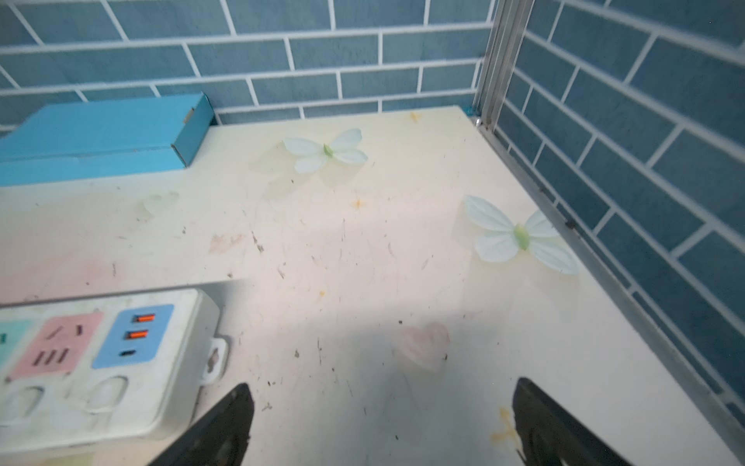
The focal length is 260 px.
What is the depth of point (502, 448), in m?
0.15
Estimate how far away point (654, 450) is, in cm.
15.1
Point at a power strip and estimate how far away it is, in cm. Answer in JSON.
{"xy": [104, 372], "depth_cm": 14.6}
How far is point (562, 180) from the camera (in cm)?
33.6
